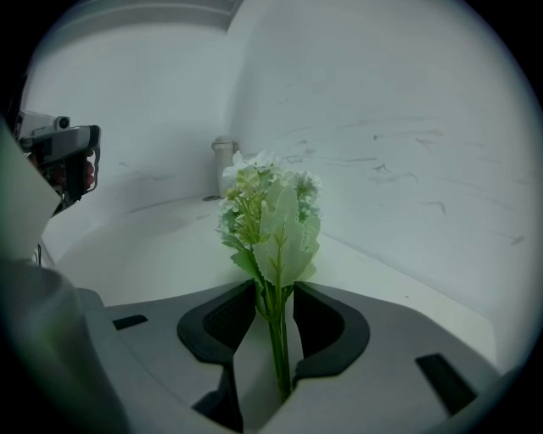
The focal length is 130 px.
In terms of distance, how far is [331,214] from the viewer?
0.615 ft

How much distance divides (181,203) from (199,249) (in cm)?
31.3

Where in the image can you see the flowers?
(271, 212)

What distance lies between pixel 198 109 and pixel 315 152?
0.52 meters

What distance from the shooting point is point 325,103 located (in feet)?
0.46

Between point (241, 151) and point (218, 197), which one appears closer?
point (241, 151)

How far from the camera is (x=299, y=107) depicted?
0.17m

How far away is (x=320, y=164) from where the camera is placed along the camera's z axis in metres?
0.18

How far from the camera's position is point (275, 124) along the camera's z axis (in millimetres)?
227

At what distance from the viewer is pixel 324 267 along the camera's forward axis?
15.3 centimetres

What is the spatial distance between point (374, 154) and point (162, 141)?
0.61 meters

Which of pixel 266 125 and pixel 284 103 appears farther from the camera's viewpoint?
pixel 266 125

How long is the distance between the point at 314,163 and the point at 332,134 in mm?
50

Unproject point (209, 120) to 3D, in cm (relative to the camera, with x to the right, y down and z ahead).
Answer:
(-25.5, -38.6, 41.6)

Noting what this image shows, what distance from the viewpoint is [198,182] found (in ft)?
1.57

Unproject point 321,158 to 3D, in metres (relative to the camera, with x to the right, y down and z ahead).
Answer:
(0.073, -0.087, 0.175)

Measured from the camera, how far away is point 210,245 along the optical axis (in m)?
0.20

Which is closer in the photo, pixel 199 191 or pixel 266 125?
pixel 266 125
